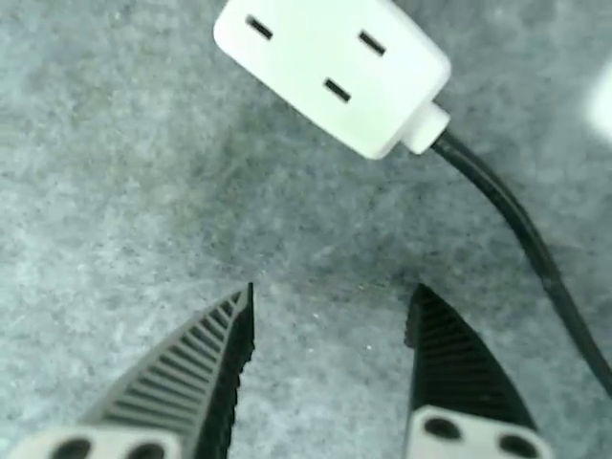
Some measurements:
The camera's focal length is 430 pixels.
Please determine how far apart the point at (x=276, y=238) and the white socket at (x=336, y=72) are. 2.0 in
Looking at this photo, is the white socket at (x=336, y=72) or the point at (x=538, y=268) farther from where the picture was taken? the point at (x=538, y=268)
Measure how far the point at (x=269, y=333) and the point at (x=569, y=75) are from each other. 4.1 in
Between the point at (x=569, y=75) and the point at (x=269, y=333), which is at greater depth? the point at (x=269, y=333)
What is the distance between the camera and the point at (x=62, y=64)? 4.3 in
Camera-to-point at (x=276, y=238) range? 4.8 in
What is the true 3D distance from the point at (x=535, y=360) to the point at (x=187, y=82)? 4.9 in
